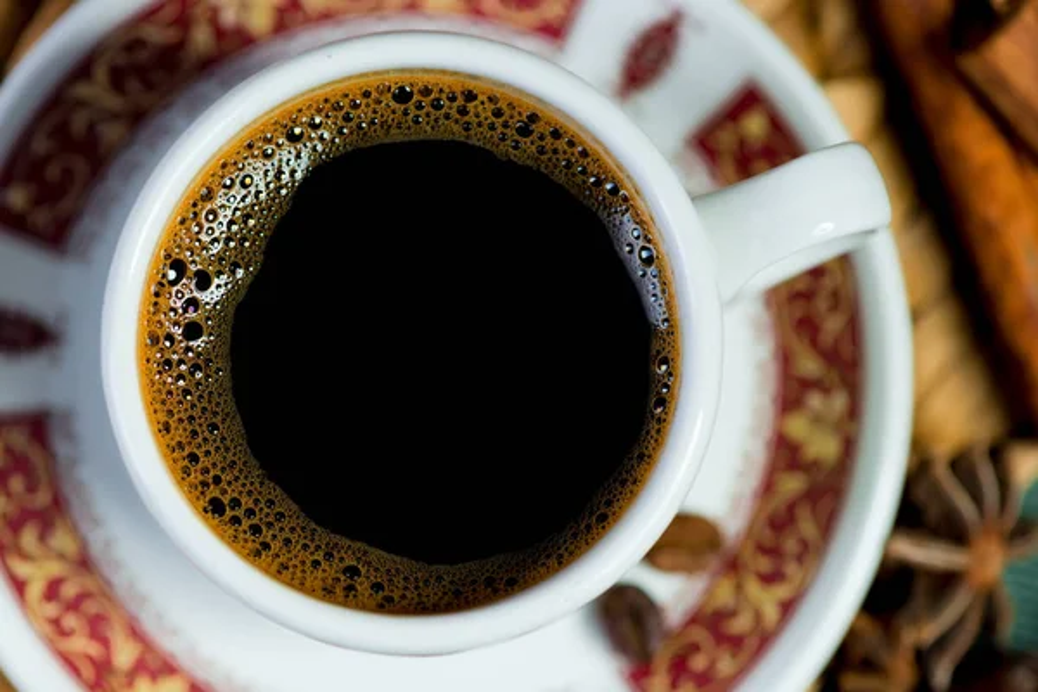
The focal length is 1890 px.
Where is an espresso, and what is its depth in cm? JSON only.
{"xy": [410, 343], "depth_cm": 22.9}
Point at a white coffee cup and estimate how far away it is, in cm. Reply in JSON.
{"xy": [684, 225], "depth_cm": 19.7}
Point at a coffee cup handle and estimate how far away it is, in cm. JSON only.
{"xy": [793, 218], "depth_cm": 19.4}
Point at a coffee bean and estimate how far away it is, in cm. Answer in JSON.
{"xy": [632, 621], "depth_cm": 22.4}
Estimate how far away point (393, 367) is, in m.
0.229
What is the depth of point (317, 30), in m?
0.221
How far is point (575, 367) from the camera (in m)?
0.228
